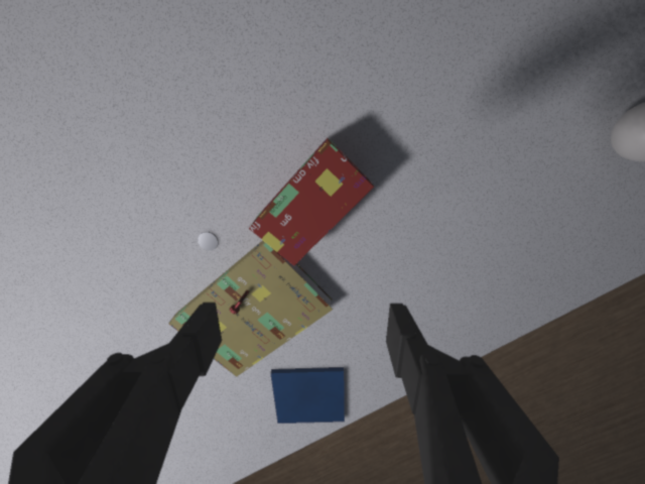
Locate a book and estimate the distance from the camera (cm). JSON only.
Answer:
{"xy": [263, 309], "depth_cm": 36.2}

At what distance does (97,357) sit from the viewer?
422 mm

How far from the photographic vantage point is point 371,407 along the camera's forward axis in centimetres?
46.1

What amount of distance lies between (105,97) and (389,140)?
29.2 cm

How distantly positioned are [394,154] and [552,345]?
1.75 meters

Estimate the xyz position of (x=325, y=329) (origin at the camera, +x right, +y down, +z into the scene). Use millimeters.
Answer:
(3, 120, 403)

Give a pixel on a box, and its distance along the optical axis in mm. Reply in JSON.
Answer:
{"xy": [311, 203], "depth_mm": 284}

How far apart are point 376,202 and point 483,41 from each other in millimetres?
179

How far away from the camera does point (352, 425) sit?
1.74 m

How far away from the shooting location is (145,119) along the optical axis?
300 millimetres

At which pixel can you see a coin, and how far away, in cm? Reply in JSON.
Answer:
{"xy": [208, 241], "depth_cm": 35.0}

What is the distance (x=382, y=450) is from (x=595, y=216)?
199.6 centimetres

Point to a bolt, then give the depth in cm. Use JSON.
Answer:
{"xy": [236, 308], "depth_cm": 35.2}

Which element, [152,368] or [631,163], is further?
[631,163]

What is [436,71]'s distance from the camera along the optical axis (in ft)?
0.93

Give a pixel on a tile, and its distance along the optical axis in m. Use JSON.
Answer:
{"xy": [308, 394], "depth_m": 0.439}

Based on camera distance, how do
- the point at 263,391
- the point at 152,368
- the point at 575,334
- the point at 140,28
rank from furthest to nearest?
the point at 575,334 → the point at 263,391 → the point at 140,28 → the point at 152,368

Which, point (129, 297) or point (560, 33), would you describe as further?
point (129, 297)

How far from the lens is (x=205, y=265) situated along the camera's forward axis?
0.36 meters

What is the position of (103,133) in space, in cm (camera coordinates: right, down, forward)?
(-23.0, -11.4, 30.6)

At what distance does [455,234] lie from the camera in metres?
0.35

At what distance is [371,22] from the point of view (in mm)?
269
